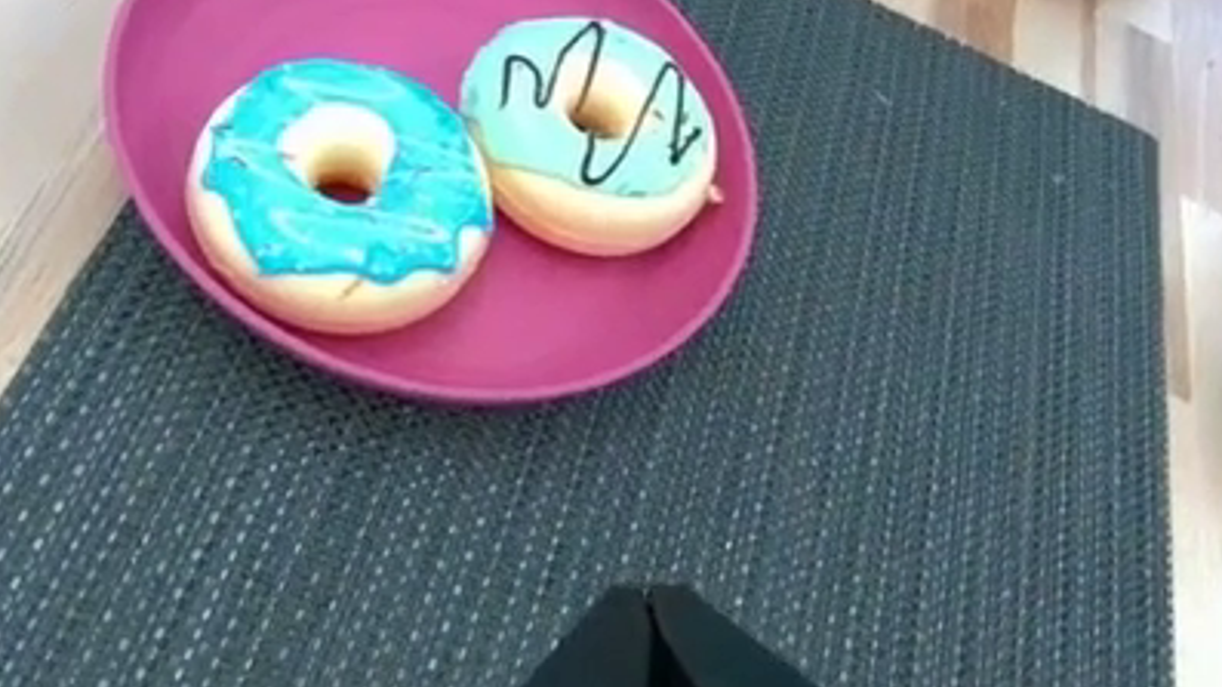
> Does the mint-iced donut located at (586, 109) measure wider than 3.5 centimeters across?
yes
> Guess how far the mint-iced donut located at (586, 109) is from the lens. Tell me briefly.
The mint-iced donut located at (586, 109) lies at roughly 31.6 centimeters from the camera.
